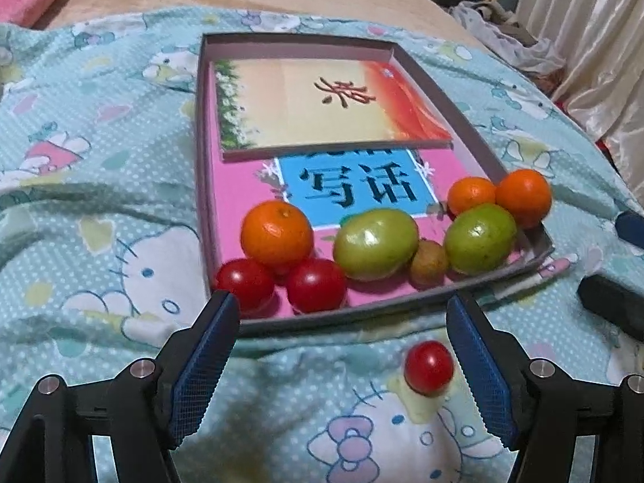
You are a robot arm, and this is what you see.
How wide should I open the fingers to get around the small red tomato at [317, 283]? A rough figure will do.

3 centimetres, roughly.

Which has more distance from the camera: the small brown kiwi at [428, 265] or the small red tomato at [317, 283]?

The small brown kiwi, by depth.

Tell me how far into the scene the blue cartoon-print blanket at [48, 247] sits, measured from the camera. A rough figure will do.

It's about 16 centimetres away.

